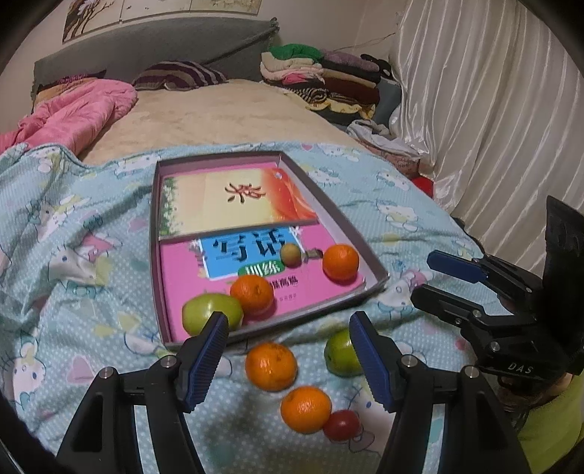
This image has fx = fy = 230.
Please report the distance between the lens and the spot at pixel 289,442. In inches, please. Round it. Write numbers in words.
five inches
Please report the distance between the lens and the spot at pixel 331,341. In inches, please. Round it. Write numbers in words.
seven inches
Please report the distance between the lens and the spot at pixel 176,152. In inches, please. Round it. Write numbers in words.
fifteen inches
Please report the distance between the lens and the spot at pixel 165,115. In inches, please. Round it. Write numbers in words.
twenty-four inches
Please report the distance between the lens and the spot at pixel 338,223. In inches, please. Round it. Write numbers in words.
twelve inches
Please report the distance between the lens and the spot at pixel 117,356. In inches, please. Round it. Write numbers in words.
five inches
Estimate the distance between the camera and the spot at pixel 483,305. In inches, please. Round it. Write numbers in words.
ten inches
